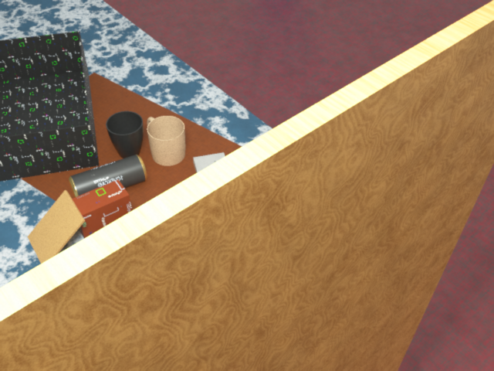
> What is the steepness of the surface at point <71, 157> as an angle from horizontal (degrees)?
90
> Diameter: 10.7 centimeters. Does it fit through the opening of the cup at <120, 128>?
No
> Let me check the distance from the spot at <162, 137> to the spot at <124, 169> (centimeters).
13.8
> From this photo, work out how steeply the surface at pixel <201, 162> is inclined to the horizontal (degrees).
0
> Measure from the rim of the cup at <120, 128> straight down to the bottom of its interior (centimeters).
7.4
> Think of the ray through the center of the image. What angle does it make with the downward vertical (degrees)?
43
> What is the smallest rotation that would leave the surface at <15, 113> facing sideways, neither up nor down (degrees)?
90
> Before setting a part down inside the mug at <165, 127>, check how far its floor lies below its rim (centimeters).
6.7
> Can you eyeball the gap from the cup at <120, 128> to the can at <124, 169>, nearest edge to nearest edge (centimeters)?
2.1
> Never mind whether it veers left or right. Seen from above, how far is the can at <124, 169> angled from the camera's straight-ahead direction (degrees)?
61
